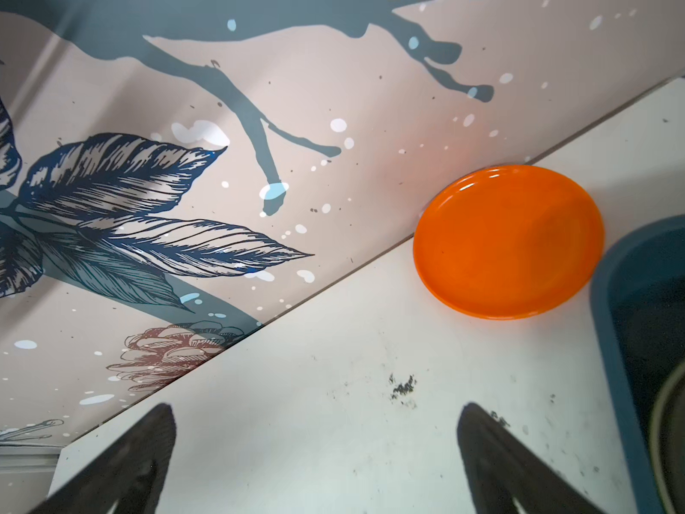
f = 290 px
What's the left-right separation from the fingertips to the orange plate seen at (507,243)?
Should be 18.5 cm to the right.
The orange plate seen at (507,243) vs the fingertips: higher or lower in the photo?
In the photo, the orange plate seen at (507,243) appears higher than the fingertips.
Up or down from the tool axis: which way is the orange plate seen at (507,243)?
It's down.
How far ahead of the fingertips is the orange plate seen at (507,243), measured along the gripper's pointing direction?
Something like 18.6 cm.
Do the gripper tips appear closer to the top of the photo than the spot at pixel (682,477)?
Yes.
